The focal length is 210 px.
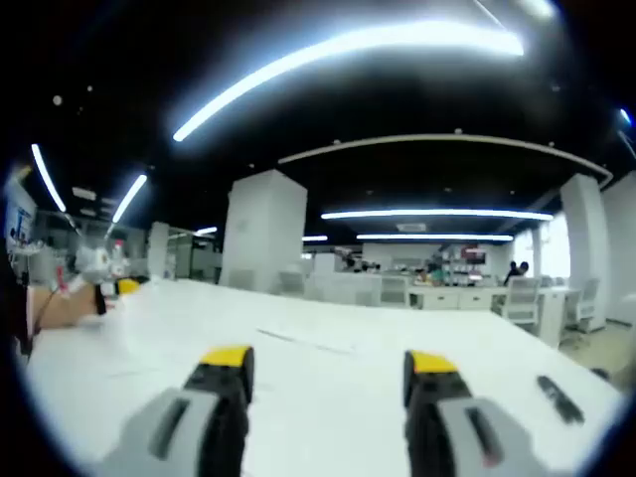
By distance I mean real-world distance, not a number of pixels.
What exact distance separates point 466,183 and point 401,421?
13.695ft

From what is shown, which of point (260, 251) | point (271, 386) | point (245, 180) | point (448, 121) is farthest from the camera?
point (245, 180)

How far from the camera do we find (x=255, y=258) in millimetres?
2989

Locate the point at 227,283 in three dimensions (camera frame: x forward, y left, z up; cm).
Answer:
(307.2, 157.6, -49.3)

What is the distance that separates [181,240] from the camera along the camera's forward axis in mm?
4364

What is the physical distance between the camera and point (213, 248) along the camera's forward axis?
4114mm

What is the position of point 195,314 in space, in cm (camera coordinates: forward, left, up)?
(51.3, 38.4, -18.2)

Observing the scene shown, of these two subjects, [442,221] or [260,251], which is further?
[442,221]

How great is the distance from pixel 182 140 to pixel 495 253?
6.70 metres

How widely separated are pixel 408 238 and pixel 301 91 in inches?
156.17

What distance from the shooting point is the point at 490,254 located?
3.97 metres

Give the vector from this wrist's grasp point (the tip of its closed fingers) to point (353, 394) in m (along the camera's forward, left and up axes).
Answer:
(0.088, -0.023, -0.120)

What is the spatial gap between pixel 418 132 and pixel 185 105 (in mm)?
2904

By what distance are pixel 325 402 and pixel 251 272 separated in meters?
2.91

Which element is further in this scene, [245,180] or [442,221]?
[442,221]

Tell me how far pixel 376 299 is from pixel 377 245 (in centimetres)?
399.7

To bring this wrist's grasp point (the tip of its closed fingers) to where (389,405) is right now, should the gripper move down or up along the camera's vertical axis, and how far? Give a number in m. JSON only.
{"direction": "down", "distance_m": 0.118}

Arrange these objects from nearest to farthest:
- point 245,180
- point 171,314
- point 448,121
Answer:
point 171,314 < point 448,121 < point 245,180

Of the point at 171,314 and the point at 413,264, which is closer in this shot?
the point at 171,314

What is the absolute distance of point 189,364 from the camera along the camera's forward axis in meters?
0.23

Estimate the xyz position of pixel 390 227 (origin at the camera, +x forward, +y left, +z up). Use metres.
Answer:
(4.665, -1.497, 0.600)

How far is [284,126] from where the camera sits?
224.8cm

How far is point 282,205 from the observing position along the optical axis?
3366 millimetres

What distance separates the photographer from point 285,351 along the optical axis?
0.35 meters

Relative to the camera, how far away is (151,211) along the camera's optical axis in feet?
12.61

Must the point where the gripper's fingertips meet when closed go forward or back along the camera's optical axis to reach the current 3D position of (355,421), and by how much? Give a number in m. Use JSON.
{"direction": "forward", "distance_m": 0.032}

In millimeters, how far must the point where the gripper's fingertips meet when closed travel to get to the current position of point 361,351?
277
